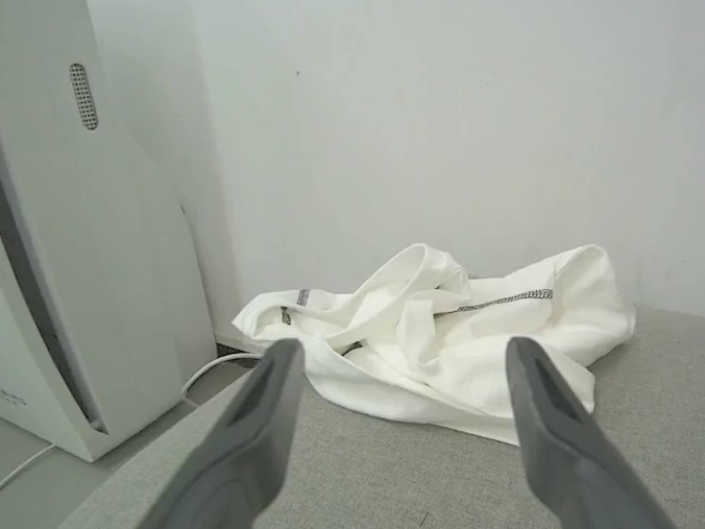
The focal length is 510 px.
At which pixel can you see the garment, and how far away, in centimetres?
(438,340), 35.7 centimeters
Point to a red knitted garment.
Not in this picture.
